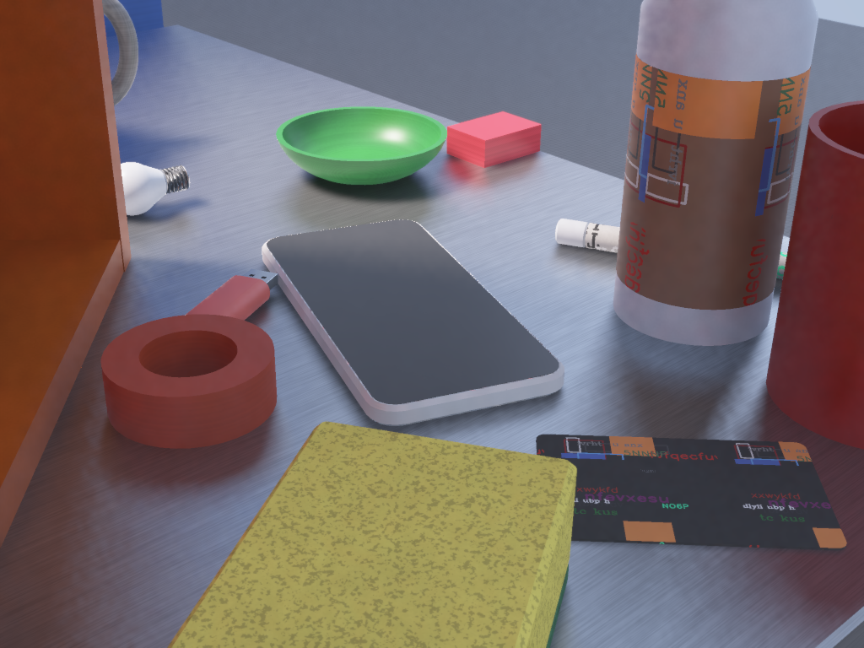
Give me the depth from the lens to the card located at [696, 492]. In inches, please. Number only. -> 14.0
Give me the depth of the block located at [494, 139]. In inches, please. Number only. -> 23.7
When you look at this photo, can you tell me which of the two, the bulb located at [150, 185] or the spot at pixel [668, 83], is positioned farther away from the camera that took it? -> bulb located at [150, 185]
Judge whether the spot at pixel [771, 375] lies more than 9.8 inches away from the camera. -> yes
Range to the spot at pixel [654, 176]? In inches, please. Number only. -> 16.5
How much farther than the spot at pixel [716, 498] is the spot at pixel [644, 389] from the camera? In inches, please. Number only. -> 2.3
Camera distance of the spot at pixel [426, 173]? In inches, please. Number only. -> 23.5
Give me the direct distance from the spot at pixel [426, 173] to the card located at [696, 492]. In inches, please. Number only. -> 11.2
